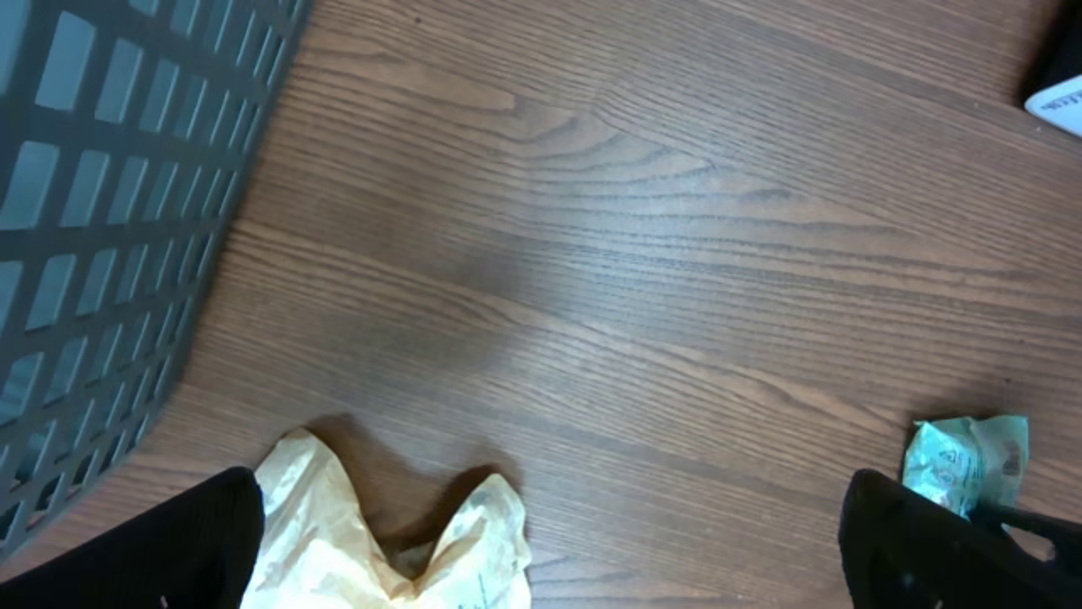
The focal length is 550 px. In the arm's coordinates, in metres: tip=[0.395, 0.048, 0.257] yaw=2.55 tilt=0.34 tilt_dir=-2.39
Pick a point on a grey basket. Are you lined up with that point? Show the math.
Grey basket: at (141, 78)
Going straight down, the gripper lands at: (512, 308)
Error right in the picture ≈ -0.128 m
Error up in the picture ≈ 0.097 m
Picture right, in the arm's axes = (cos(yaw), sin(yaw)) = (cos(2.55), sin(2.55)) = (-0.830, 0.558)
Picture up, in the arm's axes = (-sin(yaw), cos(yaw)) = (-0.558, -0.830)
Move = error right · picture right + error up · picture up = -0.128 · (-0.830, 0.558) + 0.097 · (-0.558, -0.830) = (0.052, -0.152) m
New position = tip + move = (0.395, 0.048) + (0.052, -0.152) = (0.447, -0.104) m
Distance to move = √(0.052² + (-0.152)²) = 0.161 m
Lined up (within 0.02 m)? 0.161 ≥ 0.02, so no
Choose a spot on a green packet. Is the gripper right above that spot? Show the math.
Green packet: at (967, 455)
Going straight down, the gripper lands at: (512, 308)
Error right in the picture ≈ 0.317 m
Error up in the picture ≈ -0.104 m
Picture right, in the arm's axes = (cos(yaw), sin(yaw)) = (cos(2.55), sin(2.55)) = (-0.830, 0.558)
Picture up, in the arm's axes = (-sin(yaw), cos(yaw)) = (-0.558, -0.830)
Move = error right · picture right + error up · picture up = 0.317 · (-0.830, 0.558) + (-0.104) · (-0.558, -0.830) = (-0.205, 0.263) m
New position = tip + move = (0.395, 0.048) + (-0.205, 0.263) = (0.190, 0.311) m
Distance to move = √((-0.205)² + 0.263²) = 0.333 m
Lined up (within 0.02 m)? 0.333 ≥ 0.02, so no
